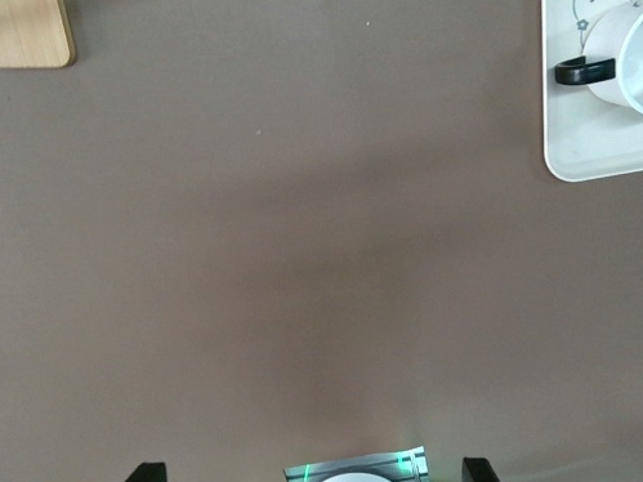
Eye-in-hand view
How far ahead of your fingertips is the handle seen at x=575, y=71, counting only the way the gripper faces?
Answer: 0.267 metres in the pointing direction.
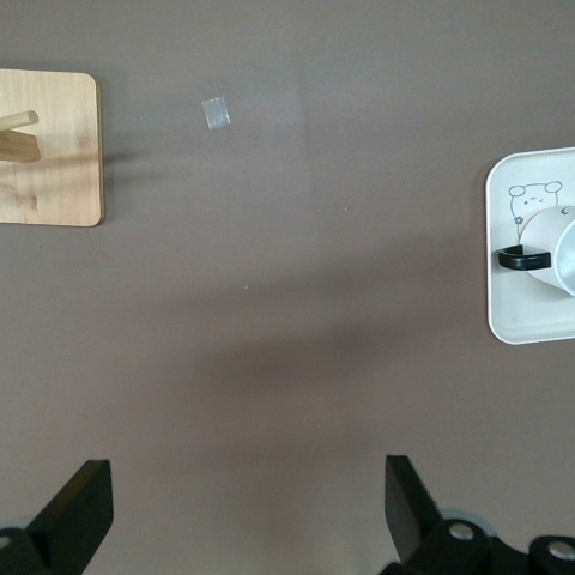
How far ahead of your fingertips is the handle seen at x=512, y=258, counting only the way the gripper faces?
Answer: 0.315 metres in the pointing direction.
